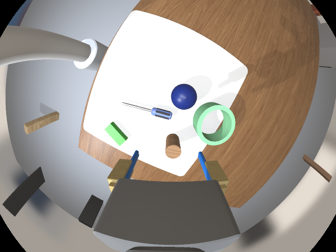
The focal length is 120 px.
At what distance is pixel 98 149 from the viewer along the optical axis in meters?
0.331

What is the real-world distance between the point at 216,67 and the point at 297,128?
0.492 m

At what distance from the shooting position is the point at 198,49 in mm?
236

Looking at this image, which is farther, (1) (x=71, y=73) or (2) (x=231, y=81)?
(1) (x=71, y=73)

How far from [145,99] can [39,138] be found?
2.428 m

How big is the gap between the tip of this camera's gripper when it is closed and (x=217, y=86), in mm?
214

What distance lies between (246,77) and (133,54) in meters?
0.302

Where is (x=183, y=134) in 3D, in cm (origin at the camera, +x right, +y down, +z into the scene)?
(4.1, 2.1, 30.6)

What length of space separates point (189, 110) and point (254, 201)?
2.655 m

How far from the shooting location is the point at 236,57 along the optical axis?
23.9cm

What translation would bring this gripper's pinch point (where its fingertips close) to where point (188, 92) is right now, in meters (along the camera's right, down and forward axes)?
(0.038, -0.102, 0.064)

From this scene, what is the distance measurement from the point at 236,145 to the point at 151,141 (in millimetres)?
258

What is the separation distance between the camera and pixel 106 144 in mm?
324

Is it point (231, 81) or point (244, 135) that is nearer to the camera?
point (231, 81)

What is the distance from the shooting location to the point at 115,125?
0.295 m

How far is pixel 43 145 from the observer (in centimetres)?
123.5

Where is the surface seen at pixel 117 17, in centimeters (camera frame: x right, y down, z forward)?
(-49.3, -106.6, 73.4)

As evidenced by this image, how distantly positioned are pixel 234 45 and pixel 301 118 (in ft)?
1.550

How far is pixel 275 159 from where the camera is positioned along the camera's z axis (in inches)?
13.60

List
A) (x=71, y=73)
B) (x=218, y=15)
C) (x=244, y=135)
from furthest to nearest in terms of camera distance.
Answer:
1. (x=71, y=73)
2. (x=244, y=135)
3. (x=218, y=15)

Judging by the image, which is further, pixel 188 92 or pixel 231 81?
pixel 231 81

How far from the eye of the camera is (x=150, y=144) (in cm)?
31.8

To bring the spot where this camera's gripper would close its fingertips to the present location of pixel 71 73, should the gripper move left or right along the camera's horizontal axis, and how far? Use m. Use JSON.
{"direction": "left", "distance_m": 1.066}

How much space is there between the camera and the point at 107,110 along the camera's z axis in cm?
28.7

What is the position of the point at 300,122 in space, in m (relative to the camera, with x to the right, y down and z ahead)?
(0.605, -0.016, 0.290)

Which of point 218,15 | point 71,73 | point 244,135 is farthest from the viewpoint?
point 71,73
